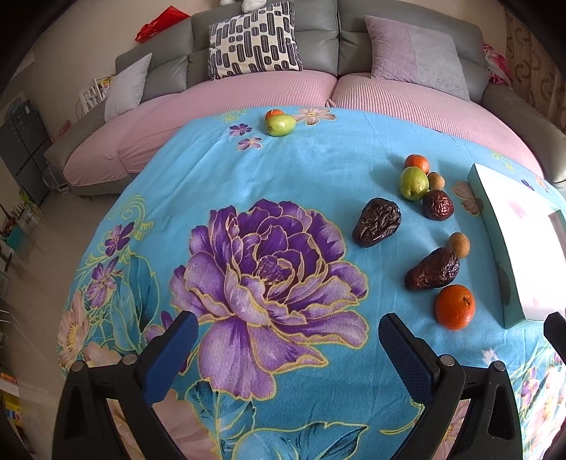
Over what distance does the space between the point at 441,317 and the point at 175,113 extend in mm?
789

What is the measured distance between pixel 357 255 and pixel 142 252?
0.226 m

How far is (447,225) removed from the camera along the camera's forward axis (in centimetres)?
19.7

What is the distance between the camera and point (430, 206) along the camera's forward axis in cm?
19.1

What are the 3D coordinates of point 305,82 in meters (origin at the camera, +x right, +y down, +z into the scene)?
(0.058, -0.527, 0.534)

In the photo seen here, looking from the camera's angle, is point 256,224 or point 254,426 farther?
point 256,224

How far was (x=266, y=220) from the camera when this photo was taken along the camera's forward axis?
217 mm

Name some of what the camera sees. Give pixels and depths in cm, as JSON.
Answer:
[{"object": "small orange", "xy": [273, 113], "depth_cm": 32.2}, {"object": "blue floral tablecloth", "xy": [318, 170], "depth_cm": 26.0}, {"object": "green pear", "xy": [412, 182], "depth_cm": 20.3}]

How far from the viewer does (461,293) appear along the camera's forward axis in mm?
131

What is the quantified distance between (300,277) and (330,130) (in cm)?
26.6

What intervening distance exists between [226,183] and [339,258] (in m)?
0.168

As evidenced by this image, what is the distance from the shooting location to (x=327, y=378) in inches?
5.31

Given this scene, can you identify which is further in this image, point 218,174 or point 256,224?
point 218,174

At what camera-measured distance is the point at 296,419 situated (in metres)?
0.118

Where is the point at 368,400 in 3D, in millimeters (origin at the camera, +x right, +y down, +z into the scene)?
(58, 107, 120)

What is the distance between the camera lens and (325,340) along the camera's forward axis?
0.150 m

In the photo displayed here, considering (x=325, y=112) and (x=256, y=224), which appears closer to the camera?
(x=256, y=224)

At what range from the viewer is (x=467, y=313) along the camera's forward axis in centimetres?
12.3
